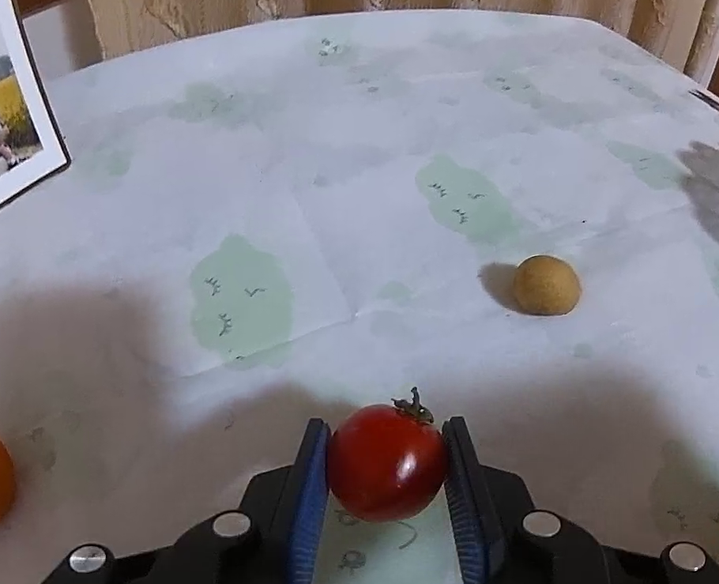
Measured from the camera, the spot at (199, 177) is 10.0 inches away.
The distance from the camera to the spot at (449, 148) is 10.8 inches.
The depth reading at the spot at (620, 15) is 27.5 inches.
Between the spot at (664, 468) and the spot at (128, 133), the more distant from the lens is the spot at (128, 133).
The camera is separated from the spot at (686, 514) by 5.2 inches.
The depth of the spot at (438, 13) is 15.9 inches.
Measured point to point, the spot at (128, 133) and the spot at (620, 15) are 33.8 inches apart.
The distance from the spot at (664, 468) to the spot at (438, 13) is 16.7 inches.
